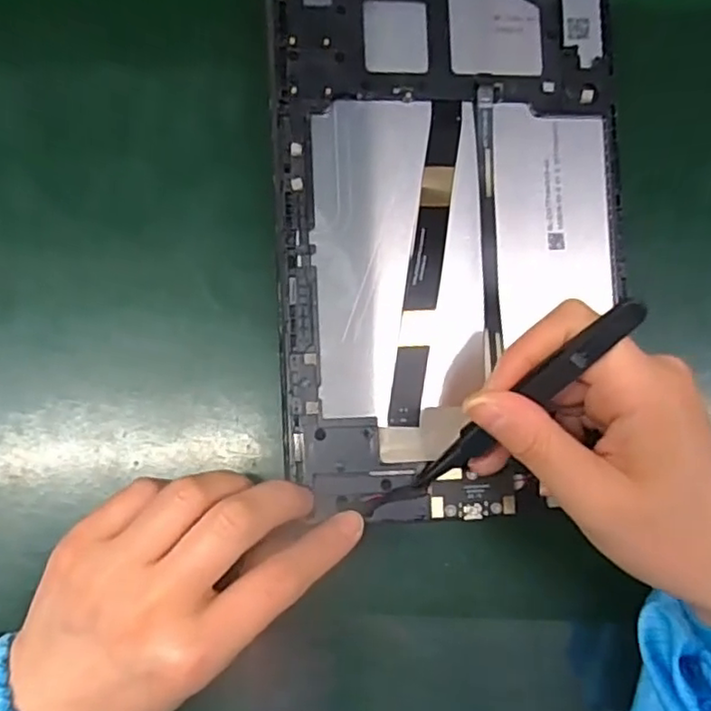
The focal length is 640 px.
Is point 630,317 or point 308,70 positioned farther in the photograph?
point 308,70

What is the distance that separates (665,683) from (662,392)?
0.127m

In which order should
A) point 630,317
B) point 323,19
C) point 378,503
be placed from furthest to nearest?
point 323,19 > point 378,503 > point 630,317

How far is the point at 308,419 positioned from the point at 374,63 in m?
0.160

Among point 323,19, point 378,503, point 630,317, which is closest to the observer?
point 630,317

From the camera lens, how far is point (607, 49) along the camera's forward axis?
309 mm

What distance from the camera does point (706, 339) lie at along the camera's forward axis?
0.317m

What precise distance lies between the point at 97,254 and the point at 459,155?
0.169m

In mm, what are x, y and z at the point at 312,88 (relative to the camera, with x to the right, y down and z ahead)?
(-18, -114, 293)

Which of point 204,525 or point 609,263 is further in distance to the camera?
point 609,263

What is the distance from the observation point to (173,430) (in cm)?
29.1

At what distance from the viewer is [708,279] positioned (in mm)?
325

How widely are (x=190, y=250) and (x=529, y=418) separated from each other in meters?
0.174

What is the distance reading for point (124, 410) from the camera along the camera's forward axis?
29.1 centimetres

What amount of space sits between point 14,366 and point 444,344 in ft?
0.629

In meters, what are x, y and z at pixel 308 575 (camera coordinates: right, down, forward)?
(-0.018, 0.084, 0.234)

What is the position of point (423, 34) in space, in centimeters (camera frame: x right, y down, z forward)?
(3.0, -14.0, 30.2)

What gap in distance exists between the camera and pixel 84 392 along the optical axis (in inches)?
11.42

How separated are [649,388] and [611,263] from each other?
3.75 inches

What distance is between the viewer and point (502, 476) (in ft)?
0.890

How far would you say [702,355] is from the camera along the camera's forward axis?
315mm

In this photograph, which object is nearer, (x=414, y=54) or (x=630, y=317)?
(x=630, y=317)

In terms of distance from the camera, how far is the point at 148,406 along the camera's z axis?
29.2 centimetres
